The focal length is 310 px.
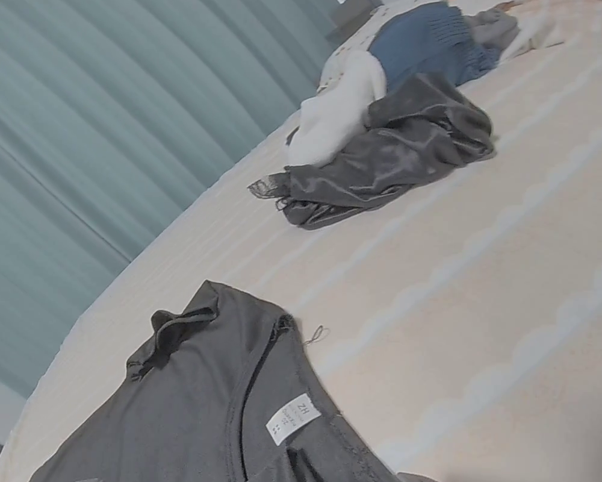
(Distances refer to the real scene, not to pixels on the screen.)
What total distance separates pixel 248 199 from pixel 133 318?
1.109 feet

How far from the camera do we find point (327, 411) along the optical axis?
15.9 centimetres

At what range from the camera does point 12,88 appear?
1149 mm

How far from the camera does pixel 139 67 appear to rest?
52.46 inches

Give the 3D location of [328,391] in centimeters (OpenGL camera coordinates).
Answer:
(1.9, -8.8, -17.3)

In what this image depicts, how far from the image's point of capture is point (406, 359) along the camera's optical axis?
0.532ft

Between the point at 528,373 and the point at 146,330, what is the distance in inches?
19.26

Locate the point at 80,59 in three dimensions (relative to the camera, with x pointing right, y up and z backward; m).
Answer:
(-0.984, 0.950, -1.228)

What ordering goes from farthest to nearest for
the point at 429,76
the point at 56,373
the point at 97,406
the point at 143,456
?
the point at 56,373 > the point at 97,406 > the point at 429,76 > the point at 143,456

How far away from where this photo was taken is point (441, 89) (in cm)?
27.4

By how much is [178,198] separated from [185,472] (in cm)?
155.4

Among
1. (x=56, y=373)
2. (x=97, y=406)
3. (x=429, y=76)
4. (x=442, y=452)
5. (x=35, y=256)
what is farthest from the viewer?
(x=35, y=256)

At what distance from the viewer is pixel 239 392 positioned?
0.207m

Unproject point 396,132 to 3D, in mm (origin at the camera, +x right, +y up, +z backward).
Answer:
(88, 101, -294)

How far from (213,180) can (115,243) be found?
0.640 meters

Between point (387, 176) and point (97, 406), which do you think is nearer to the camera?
point (387, 176)

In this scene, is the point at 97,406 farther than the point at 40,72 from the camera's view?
No

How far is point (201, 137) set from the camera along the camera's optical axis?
1.516m

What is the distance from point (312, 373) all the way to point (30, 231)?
1919mm

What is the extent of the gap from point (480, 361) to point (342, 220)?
0.210m

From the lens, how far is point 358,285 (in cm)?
23.4

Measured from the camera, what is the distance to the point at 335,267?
27.0cm

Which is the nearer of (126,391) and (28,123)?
(126,391)
